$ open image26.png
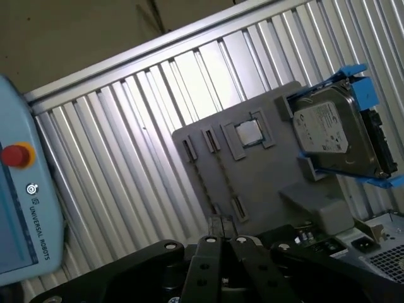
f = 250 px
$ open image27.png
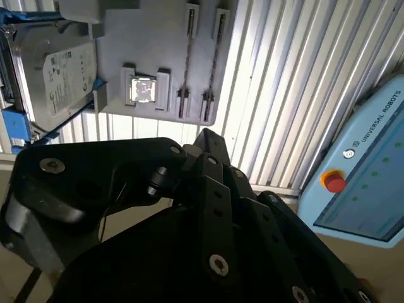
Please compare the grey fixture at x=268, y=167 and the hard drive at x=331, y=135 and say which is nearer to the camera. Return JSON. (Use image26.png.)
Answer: {"result": "hard drive"}
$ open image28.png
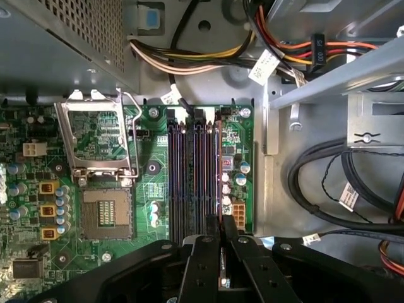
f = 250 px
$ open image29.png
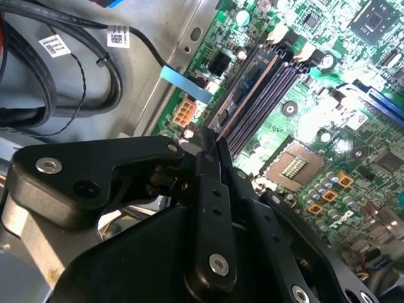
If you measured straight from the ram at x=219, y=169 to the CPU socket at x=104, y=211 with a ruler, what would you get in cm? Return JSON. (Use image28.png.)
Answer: {"result_cm": 10}
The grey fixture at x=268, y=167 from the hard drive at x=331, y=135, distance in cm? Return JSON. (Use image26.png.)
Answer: {"result_cm": 11}
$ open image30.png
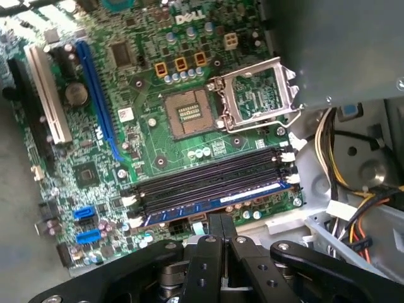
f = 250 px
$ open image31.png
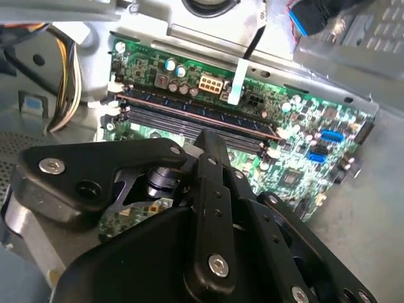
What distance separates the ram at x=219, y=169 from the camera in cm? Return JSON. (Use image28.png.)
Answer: {"result_cm": 19}
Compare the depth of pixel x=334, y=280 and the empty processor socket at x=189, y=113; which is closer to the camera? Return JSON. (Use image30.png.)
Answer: {"result": "pixel x=334, y=280"}
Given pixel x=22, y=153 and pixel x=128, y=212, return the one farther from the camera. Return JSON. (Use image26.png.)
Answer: {"result": "pixel x=128, y=212"}
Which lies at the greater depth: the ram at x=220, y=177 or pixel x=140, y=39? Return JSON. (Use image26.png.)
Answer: {"result": "pixel x=140, y=39"}
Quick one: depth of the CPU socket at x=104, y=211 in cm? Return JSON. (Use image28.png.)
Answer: {"result_cm": 20}
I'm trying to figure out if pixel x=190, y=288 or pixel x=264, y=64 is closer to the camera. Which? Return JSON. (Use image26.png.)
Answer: {"result": "pixel x=190, y=288"}
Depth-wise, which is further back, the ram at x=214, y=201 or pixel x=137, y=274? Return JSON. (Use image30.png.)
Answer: {"result": "ram at x=214, y=201"}
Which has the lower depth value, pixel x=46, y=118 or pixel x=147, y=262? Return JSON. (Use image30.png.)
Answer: {"result": "pixel x=147, y=262"}
